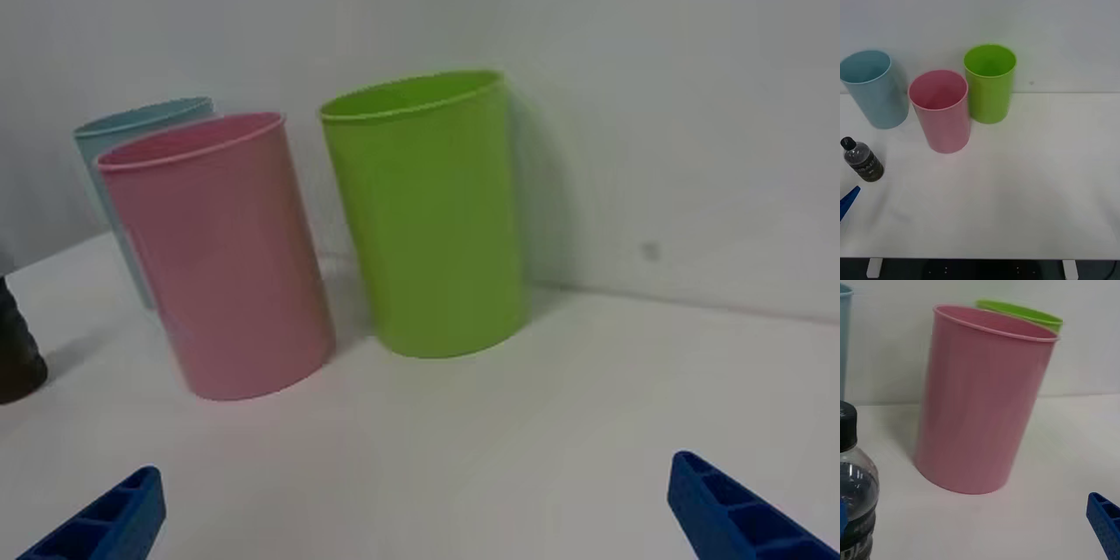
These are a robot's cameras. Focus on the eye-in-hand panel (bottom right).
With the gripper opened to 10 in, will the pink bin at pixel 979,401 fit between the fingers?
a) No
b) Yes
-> b
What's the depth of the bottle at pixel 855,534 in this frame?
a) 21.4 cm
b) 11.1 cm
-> a
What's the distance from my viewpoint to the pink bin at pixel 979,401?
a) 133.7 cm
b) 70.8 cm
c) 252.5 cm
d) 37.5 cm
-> d
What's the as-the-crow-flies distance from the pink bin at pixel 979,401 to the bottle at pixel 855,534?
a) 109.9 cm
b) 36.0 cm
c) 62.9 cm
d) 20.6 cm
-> d
